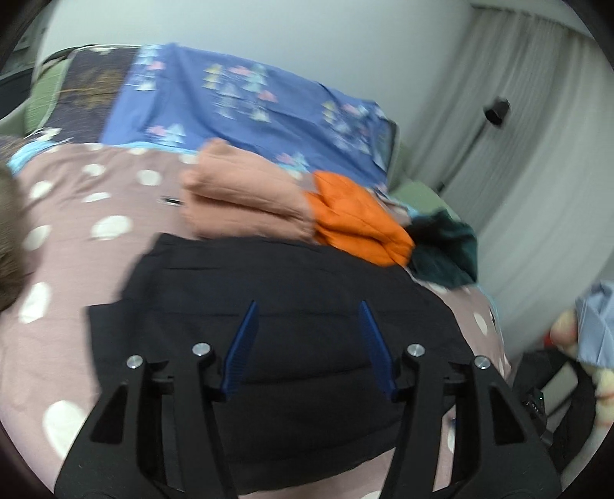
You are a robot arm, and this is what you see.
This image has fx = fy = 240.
Let me know the depth of the point at (441,173). [inches]
Around 50.1 inches.

Please identify which of the blue patterned cover at (245,104) and the folded peach quilted jacket at (245,199) is nearest the camera.
The folded peach quilted jacket.

How far does the camera sit from the orange puffer jacket at (357,218) in inches?
That's 17.0 inches.

Check if the point at (169,298) is closer to camera than the dark green fleece at (445,253). (Y/N)
Y.

Q: distance between the orange puffer jacket at (357,218) and the blue patterned cover at (245,104) in inches?
Somewhere around 32.0 inches.

